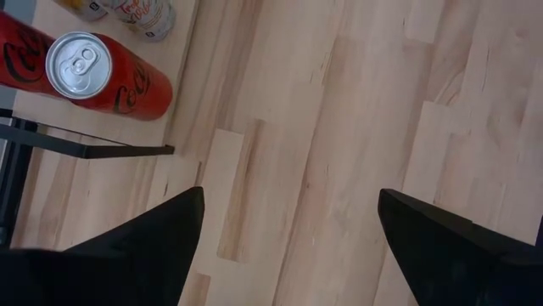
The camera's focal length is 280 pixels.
Turn this photo 90° to the right: does the pale can at column 148, row 15 end up below or above the red canned beverage at column 25, row 42? -> below
Is the red canned beverage at column 25, row 42 the wrong answer to 'which is more to the right in this image, the red canned beverage at column 25, row 42 or the pale can at column 148, row 15?' -> yes
